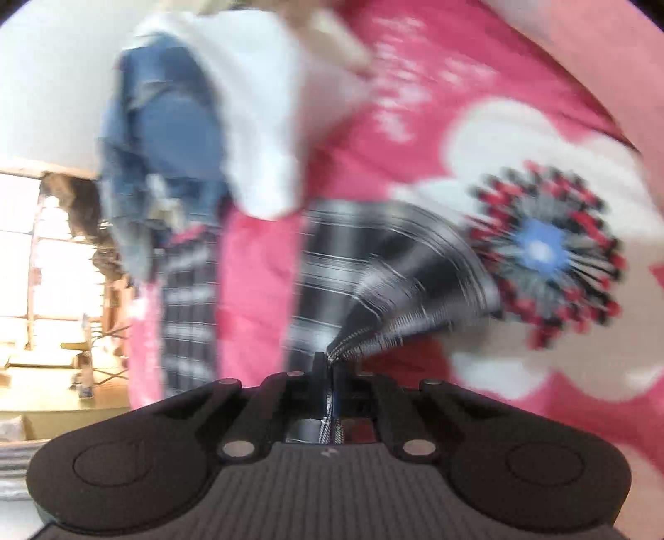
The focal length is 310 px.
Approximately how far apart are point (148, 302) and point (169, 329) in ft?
0.412

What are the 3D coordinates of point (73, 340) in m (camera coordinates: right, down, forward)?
(-1.736, 0.353, 1.515)

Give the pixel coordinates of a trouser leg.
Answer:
(386, 283)

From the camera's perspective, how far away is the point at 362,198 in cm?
27.1

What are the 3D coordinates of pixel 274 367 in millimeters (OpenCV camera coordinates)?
(-61, 83, 312)

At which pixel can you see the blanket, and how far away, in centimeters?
(498, 92), 19.4 centimeters

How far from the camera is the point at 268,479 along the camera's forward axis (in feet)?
0.158

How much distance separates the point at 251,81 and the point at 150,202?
1.058 feet

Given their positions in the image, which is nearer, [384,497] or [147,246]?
[384,497]

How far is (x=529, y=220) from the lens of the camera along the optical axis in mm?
193

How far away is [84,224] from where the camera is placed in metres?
1.444

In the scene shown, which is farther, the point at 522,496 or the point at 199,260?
the point at 199,260

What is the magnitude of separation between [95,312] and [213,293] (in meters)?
3.008

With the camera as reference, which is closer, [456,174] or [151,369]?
[456,174]

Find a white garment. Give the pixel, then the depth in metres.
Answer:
(257, 125), 0.269 metres

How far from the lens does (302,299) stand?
296 millimetres

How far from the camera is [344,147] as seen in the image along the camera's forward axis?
28.8 cm

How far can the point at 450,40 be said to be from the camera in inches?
8.26

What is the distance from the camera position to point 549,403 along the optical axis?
0.173 m

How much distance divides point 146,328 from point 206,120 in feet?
1.520
